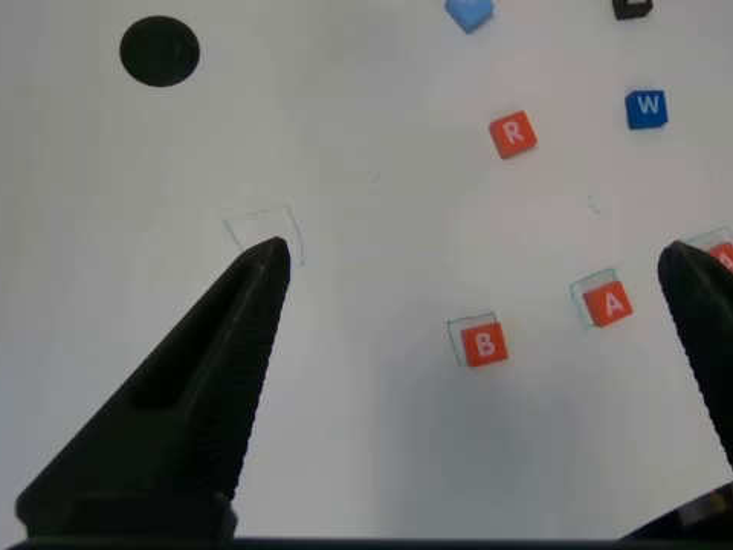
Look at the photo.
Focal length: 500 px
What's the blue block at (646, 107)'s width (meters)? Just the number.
0.034
